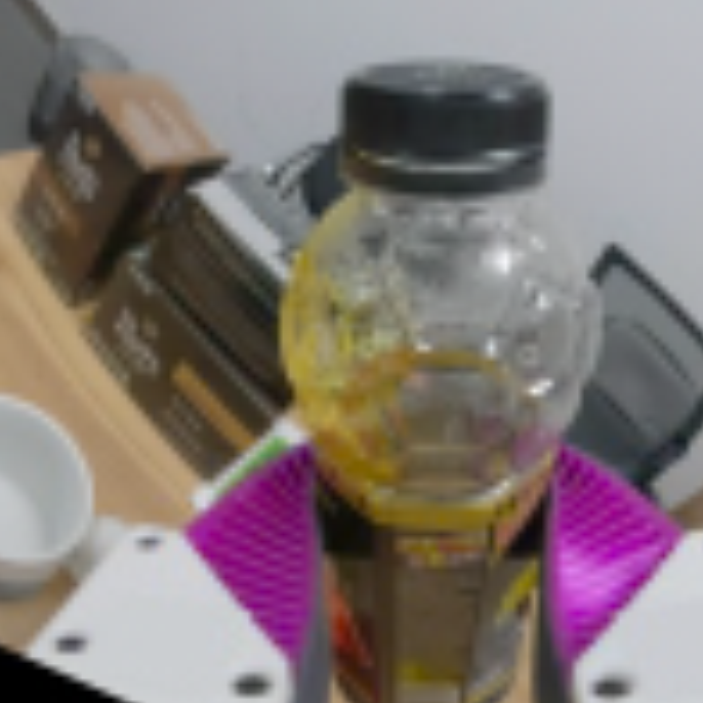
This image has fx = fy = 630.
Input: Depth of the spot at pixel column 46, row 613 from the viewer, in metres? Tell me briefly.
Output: Roughly 0.309 m from the viewpoint.
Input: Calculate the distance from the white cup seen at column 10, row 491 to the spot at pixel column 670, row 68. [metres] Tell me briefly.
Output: 1.520 m
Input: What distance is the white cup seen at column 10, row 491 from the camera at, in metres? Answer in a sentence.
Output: It's roughly 0.318 m from the lens.
